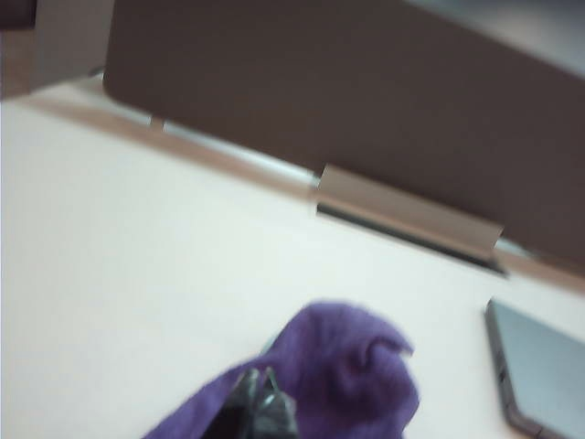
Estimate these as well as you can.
Q: Need the left-right offset of the purple rag wrt the fingertips. Use centimetres.
A: right 3.5
Q: How much farther forward along the gripper's axis is the purple rag than the fingertips (centimetres)?
A: 17.3
